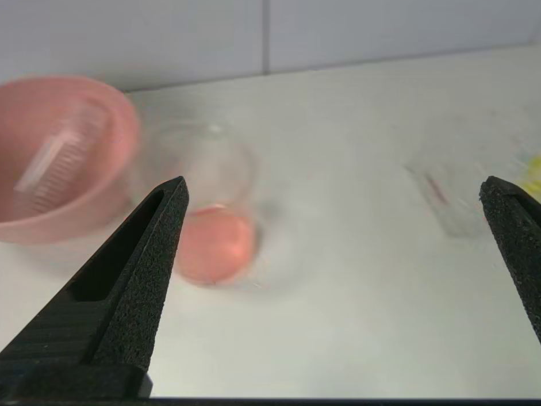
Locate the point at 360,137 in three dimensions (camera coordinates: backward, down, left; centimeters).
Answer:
(-39.6, -7.1, -9.9)

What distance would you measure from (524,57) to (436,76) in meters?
0.152

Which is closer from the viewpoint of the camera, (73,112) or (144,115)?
(73,112)

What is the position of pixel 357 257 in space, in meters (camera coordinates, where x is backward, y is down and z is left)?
(-0.318, 0.047, -0.077)

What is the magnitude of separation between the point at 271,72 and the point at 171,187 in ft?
1.244

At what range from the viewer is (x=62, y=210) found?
25.1 cm

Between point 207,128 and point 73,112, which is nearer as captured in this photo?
point 73,112

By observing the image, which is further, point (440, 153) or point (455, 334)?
point (440, 153)

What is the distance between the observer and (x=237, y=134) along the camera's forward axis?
0.397m

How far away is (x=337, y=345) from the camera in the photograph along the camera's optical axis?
27.8 cm

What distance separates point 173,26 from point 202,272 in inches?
9.87

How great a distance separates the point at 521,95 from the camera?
0.441 meters

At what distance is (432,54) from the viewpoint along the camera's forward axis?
1.593 feet

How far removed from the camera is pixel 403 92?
0.439 metres

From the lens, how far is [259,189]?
0.358m

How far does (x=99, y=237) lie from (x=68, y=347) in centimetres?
29.3

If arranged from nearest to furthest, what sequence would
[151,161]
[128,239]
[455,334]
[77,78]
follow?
1. [128,239]
2. [455,334]
3. [77,78]
4. [151,161]

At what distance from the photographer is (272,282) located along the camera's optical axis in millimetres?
306

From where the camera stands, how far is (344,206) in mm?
347

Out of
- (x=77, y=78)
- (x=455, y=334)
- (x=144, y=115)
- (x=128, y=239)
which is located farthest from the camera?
(x=144, y=115)

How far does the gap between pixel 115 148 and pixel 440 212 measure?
304mm

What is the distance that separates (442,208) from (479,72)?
243mm

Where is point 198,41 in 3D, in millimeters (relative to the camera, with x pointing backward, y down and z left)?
(-402, -173, 76)
